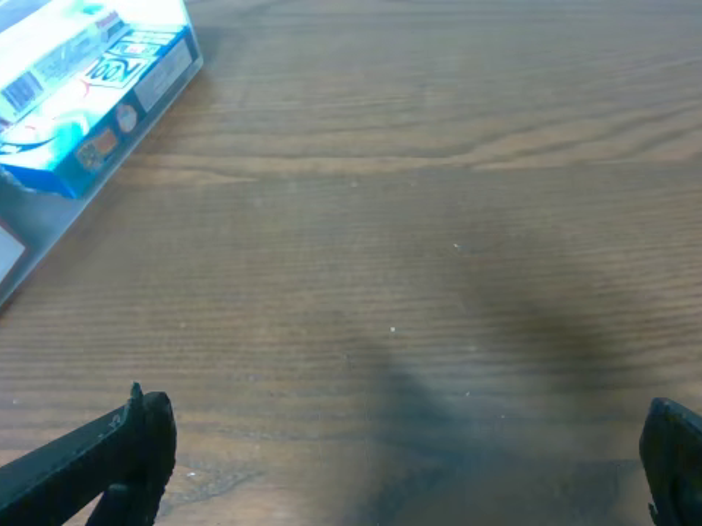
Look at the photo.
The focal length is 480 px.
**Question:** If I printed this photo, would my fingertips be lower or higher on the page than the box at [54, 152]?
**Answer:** Lower.

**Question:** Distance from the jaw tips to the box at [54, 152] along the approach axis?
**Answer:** 215mm.

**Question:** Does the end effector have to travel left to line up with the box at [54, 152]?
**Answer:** Yes.

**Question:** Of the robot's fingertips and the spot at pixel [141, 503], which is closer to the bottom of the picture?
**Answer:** The spot at pixel [141, 503].

